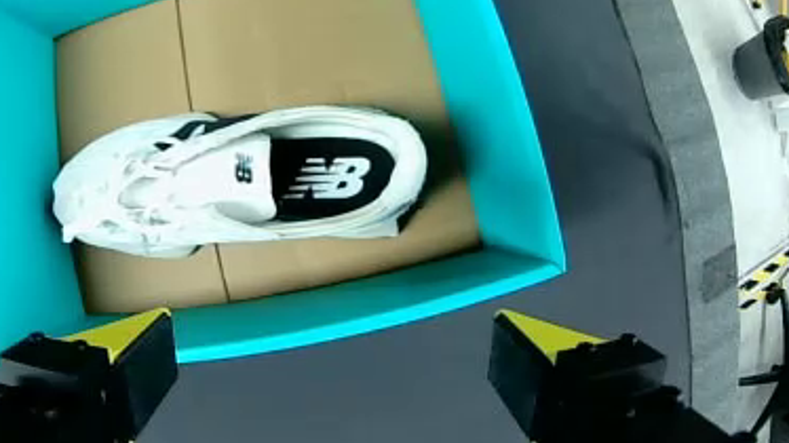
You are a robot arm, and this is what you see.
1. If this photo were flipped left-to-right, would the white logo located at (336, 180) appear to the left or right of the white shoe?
left
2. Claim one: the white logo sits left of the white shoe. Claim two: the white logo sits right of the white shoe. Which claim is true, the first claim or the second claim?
the second claim
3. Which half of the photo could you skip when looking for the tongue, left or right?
right
